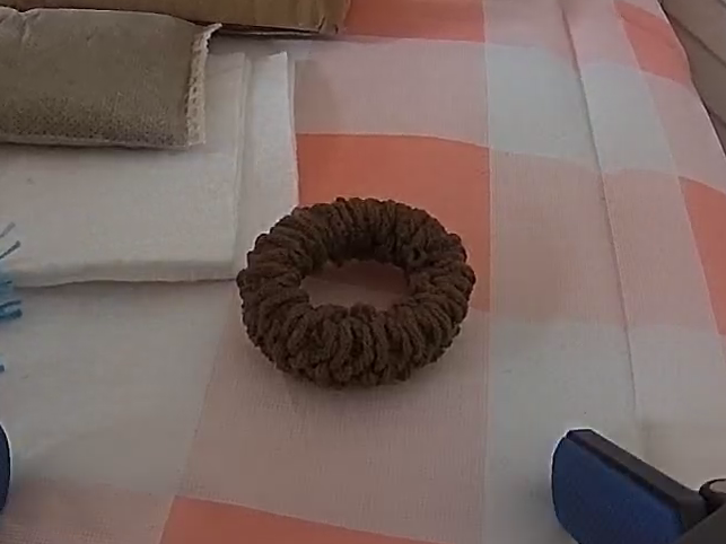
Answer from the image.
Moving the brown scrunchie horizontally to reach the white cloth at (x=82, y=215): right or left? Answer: left
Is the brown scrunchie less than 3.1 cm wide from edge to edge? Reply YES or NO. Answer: NO
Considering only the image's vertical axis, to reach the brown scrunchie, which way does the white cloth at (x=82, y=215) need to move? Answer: down
